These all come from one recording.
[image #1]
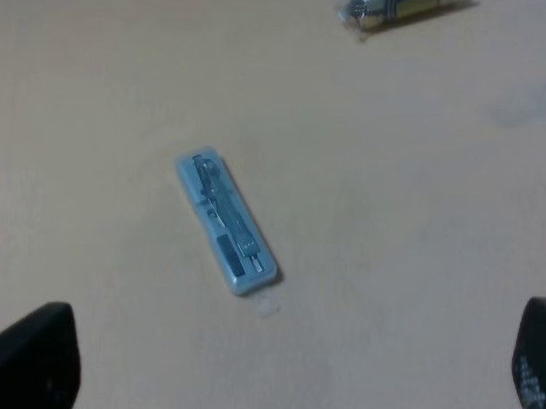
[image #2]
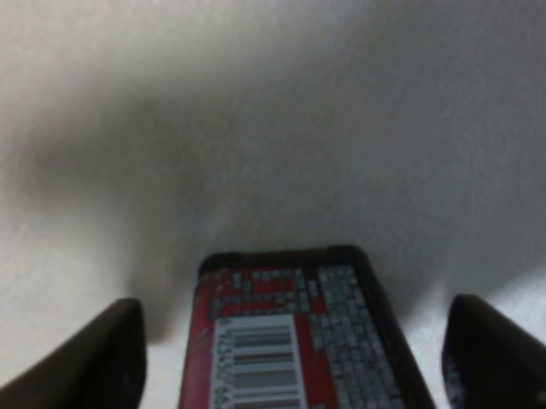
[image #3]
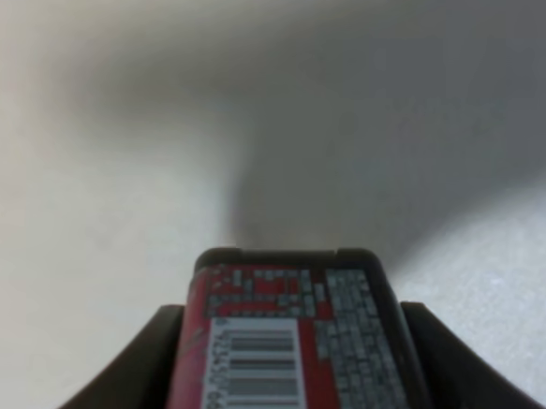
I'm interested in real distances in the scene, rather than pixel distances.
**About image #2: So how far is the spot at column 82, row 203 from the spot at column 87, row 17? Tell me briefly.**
I'd say 0.039 meters.

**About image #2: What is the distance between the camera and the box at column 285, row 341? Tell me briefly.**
About 0.099 meters from the camera.

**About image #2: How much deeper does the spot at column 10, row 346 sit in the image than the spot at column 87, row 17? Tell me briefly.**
The spot at column 10, row 346 is 0.031 meters farther back.

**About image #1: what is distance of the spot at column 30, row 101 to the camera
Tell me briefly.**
Around 0.484 meters.

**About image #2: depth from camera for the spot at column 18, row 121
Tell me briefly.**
About 0.106 meters.

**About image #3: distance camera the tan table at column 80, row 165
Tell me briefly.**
0.141 meters, roughly.

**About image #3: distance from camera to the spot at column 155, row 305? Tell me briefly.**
I'd say 0.159 meters.

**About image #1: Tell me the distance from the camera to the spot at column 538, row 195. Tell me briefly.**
Depth: 0.417 meters.

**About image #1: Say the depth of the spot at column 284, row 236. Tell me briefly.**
About 0.405 meters.

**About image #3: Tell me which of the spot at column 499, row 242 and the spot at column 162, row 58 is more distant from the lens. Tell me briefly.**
My answer is the spot at column 499, row 242.

